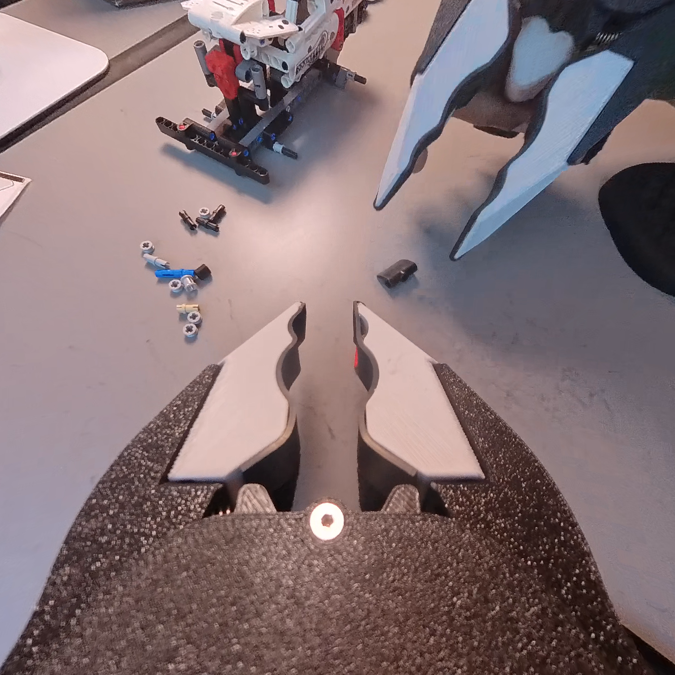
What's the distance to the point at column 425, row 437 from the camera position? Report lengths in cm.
About 7.2 centimetres.
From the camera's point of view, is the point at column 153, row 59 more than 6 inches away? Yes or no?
yes
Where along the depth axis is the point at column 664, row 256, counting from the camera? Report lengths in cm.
It's about 20.2 centimetres away.
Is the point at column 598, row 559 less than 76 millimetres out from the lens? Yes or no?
no
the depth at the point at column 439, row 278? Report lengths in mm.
Somewhere near 202 millimetres.
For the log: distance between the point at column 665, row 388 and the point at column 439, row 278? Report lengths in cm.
My estimate is 15.1 centimetres.
